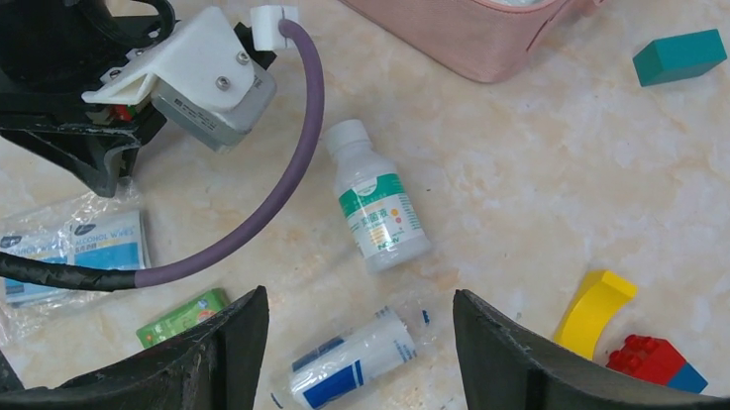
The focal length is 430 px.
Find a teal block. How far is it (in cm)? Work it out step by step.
Position in the image: (679, 57)
Opposite edges: (675, 36), (684, 79)
Span in pixels = sqrt((684 - 675)**2 + (79 - 36)**2) = 44 px
Physical span ~ 3.3 cm
Depth = focal length * physical span / span in pixels = 430 * 3.3 / 44 = 32.2 cm
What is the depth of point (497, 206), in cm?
31.4
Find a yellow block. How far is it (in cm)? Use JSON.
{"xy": [593, 309], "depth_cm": 29.5}
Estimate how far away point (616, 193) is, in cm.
31.8
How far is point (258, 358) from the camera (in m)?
0.132
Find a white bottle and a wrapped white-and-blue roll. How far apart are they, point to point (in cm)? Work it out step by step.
White bottle: pixel (380, 212), depth ~ 26.6 cm
Wrapped white-and-blue roll: pixel (353, 359), depth ~ 26.7 cm
Offset across the image ~ 9.3 cm
Depth offset = 26.7 - 26.6 = 0.1 cm
Total distance = sqrt(offset across the image**2 + depth offset**2) = sqrt(9.3**2 + 0.1**2) = 9.3 cm
